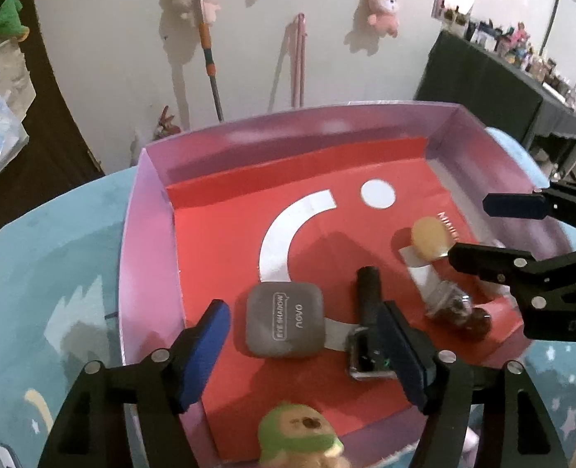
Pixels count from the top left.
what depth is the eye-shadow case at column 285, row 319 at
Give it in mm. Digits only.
146
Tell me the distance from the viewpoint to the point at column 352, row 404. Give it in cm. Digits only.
13.0
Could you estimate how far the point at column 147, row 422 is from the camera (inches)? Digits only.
1.7
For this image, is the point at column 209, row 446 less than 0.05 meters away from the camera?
No
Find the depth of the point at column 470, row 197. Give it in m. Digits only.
0.223
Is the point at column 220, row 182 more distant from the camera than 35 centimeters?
No
